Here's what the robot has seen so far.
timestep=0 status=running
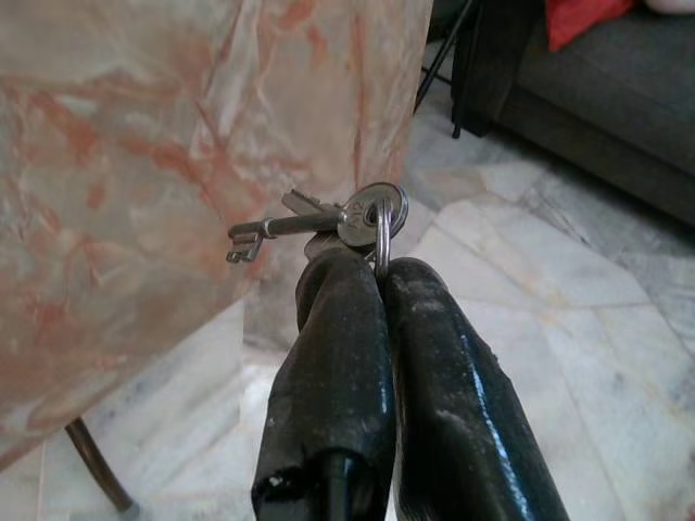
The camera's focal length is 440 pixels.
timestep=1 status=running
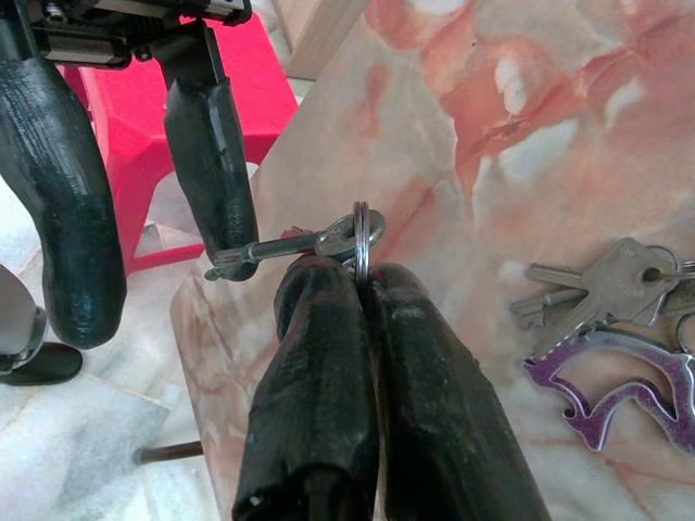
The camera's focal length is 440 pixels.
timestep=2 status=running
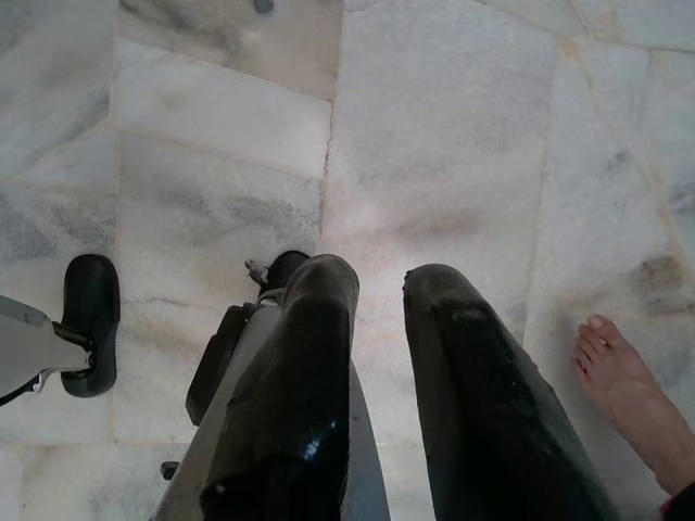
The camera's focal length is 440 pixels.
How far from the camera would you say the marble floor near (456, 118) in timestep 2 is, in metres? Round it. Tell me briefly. Maybe 0.65m.
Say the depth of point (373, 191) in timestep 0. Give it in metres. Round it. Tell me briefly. About 0.11m.
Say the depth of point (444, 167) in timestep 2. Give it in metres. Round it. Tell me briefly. Roughly 0.65m.
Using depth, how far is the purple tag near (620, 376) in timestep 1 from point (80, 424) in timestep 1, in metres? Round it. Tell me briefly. Best guess: 0.83m.
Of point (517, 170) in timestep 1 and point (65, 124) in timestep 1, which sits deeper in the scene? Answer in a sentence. Point (517, 170) in timestep 1 is farther.
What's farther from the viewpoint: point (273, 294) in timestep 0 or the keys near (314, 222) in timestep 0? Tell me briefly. Point (273, 294) in timestep 0, I'd say.
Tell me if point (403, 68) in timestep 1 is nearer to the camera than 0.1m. no
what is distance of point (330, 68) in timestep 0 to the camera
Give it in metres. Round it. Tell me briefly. 0.53m.
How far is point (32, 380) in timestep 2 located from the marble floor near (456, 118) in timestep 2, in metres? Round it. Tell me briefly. About 0.65m, straight-line.
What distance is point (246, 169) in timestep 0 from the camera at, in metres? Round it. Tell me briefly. Maybe 0.52m.
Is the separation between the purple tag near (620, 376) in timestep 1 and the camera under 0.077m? no
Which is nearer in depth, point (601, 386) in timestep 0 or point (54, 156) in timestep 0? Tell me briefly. Should be point (54, 156) in timestep 0.
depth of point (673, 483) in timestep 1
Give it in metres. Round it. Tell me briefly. 0.15m.
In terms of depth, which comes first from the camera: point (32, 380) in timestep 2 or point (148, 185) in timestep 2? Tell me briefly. Looks like point (32, 380) in timestep 2.
